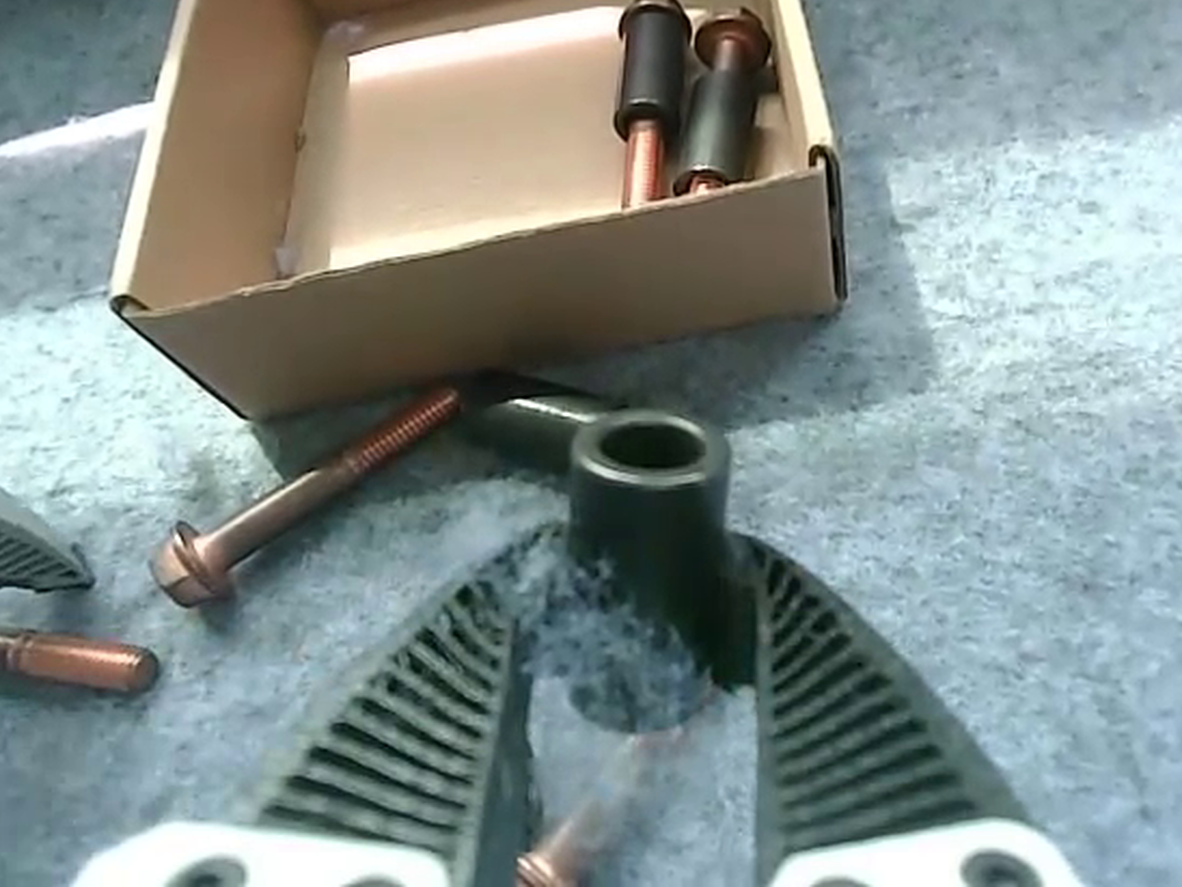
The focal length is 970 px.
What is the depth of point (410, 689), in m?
0.09
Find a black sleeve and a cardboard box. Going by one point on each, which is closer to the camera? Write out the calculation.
Black sleeve: pixel (652, 510), depth ~ 10.2 cm
Cardboard box: pixel (523, 294), depth ~ 21.0 cm
Compare the depths: 10.2 < 21.0
Answer: black sleeve
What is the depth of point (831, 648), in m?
0.10
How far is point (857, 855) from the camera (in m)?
0.08
